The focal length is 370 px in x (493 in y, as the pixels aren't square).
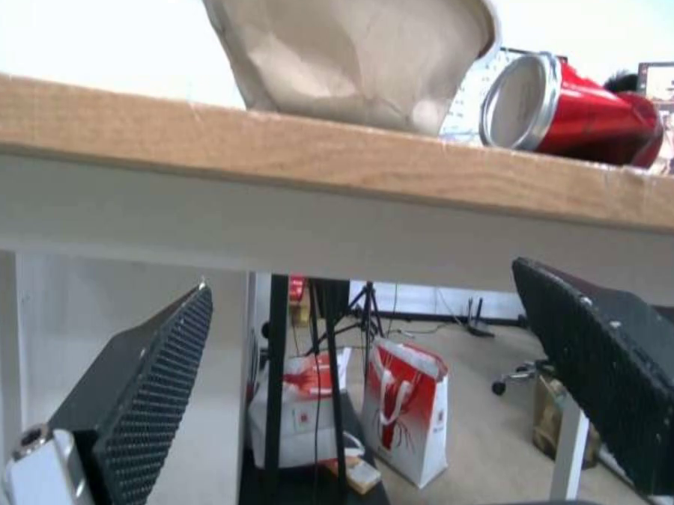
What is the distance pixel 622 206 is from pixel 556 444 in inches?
62.40

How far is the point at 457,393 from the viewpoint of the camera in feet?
6.283

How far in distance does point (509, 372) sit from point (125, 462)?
2518 millimetres

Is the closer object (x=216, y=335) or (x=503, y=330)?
(x=216, y=335)

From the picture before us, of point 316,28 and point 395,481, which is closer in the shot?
point 316,28

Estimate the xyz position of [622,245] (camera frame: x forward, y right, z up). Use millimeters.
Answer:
(290, 226, 4)

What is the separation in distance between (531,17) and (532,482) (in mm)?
2499

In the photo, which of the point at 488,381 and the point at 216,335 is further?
the point at 488,381

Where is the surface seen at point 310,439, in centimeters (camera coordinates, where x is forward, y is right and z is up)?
(103.3, -7.6, -40.2)

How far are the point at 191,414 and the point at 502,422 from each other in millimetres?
1447

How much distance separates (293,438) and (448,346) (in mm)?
1813

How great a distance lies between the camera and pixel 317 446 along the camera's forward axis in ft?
3.402

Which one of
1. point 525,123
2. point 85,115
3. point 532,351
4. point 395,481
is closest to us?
point 85,115

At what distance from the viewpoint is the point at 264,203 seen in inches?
9.41

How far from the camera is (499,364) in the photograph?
7.746ft

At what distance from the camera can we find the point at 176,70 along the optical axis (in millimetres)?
716

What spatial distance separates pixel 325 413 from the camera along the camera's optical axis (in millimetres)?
1035

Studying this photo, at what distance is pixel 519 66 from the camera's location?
226mm

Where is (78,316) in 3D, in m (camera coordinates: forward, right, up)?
(0.741, -0.542, -0.100)

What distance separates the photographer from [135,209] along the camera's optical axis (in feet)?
0.746

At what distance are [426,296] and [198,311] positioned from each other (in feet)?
10.161

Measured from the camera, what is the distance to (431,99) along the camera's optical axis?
0.208 meters

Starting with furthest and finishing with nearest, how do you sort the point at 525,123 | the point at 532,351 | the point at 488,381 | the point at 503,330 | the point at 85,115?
the point at 503,330 > the point at 532,351 > the point at 488,381 > the point at 525,123 > the point at 85,115
